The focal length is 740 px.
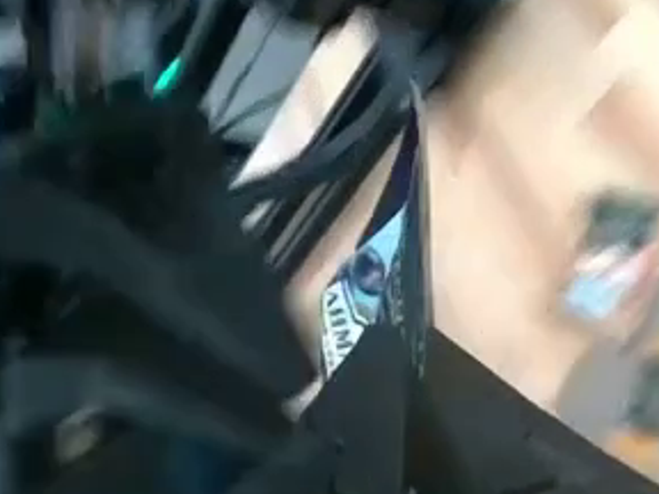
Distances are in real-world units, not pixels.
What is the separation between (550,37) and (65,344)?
388 mm

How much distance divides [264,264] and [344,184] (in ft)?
1.513

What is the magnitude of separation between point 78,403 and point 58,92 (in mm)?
79

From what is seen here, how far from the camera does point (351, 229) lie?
636mm

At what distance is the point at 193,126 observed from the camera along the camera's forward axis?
0.635 feet

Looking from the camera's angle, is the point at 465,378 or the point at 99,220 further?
the point at 99,220

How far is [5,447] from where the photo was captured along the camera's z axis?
0.698 feet

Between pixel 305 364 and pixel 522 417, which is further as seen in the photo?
pixel 305 364

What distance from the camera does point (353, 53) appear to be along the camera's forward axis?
67.5 centimetres

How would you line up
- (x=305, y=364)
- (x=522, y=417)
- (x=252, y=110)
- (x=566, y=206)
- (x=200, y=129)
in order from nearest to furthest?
(x=522, y=417), (x=305, y=364), (x=200, y=129), (x=566, y=206), (x=252, y=110)

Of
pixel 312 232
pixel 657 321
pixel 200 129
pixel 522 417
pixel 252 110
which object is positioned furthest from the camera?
pixel 252 110

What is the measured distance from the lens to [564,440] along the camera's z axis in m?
0.071

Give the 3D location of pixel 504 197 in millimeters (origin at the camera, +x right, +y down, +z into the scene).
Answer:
(115, -32, 487)

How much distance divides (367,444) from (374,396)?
1.2 centimetres

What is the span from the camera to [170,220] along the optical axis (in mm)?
176

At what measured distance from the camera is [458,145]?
537 millimetres

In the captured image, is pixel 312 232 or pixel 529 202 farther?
pixel 312 232

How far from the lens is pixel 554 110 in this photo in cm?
46.2

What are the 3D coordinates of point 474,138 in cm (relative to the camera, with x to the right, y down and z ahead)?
(10.3, -7.7, 52.3)

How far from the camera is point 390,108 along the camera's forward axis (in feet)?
1.917

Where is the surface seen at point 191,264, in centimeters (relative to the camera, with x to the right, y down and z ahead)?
(-3.1, 0.4, 16.9)

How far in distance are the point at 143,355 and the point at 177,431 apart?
22 mm

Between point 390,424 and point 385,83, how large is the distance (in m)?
0.543
